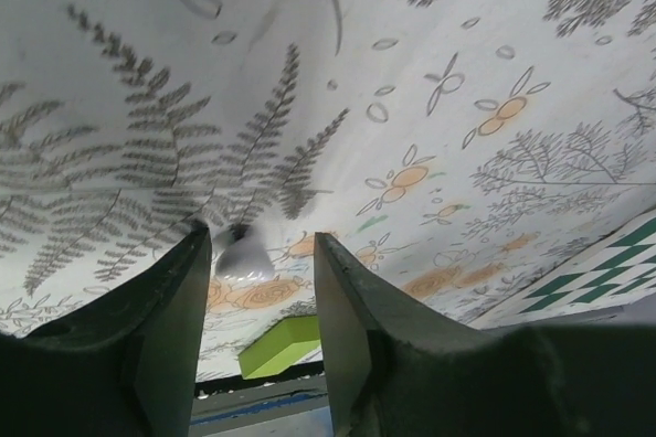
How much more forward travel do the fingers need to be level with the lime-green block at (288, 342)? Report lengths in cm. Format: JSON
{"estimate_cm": 0.5}
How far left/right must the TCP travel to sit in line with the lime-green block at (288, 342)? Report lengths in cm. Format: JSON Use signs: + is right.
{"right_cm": 1.3}
